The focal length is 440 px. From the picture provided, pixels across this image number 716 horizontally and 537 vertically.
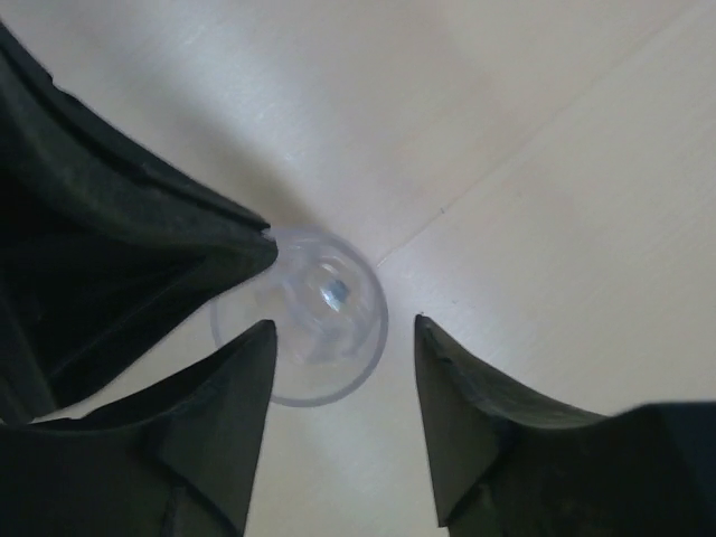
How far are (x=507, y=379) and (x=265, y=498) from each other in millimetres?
261

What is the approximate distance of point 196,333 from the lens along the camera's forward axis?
0.901ft

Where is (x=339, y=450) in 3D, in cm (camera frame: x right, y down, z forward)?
(-1.4, 12.1, 30.0)

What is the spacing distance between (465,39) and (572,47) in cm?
7.3

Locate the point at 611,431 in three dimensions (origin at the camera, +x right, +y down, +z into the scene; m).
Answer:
(0.021, 0.013, 0.037)

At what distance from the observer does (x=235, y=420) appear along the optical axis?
9.6 cm

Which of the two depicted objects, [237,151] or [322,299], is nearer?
[237,151]

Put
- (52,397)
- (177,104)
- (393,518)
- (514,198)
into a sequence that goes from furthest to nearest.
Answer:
(393,518) > (514,198) > (177,104) > (52,397)

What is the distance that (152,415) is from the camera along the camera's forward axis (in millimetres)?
71

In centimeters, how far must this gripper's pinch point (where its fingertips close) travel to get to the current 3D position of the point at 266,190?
14.7

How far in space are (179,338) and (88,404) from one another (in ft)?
0.223

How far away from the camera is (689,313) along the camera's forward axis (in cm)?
32.6

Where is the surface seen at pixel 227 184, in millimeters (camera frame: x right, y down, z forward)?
(-79, -53, 265)

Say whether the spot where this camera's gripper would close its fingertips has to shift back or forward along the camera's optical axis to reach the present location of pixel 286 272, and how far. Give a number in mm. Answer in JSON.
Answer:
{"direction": "forward", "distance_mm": 128}

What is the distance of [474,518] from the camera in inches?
2.84

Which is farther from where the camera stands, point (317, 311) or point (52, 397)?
point (317, 311)

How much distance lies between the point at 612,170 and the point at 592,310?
98 mm

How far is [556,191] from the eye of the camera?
0.297 metres

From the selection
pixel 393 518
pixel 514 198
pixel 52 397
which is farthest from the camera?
pixel 393 518

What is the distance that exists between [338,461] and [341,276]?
0.128 metres

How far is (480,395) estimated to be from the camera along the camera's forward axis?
8.1 cm

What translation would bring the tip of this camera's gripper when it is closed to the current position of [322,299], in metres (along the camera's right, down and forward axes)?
(-0.019, -0.002, 0.135)

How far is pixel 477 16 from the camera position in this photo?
273 mm

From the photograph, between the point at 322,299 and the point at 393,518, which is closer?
the point at 322,299

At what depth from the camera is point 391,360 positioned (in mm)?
296

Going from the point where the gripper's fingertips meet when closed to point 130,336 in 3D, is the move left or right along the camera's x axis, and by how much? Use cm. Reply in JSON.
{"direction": "left", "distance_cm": 6.0}

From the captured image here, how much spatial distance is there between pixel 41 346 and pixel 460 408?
92 mm
